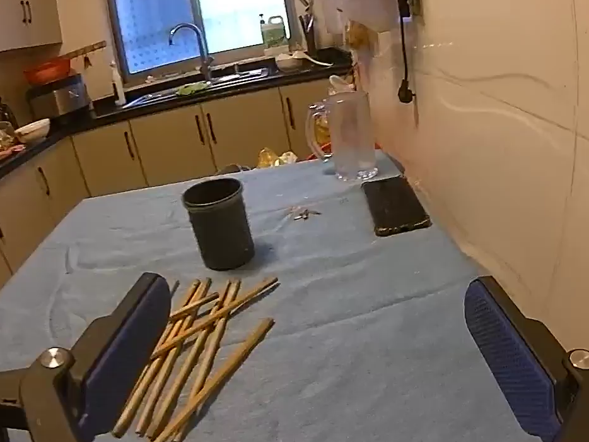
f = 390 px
[request] If the cup is dragged toward the dark phone, which side of the cup trails, right or left?
[reply] Left.
[request] Suppose the dark phone and the cup switched positions. On which side of the cup would the dark phone then be, left or right?
[reply] Left.
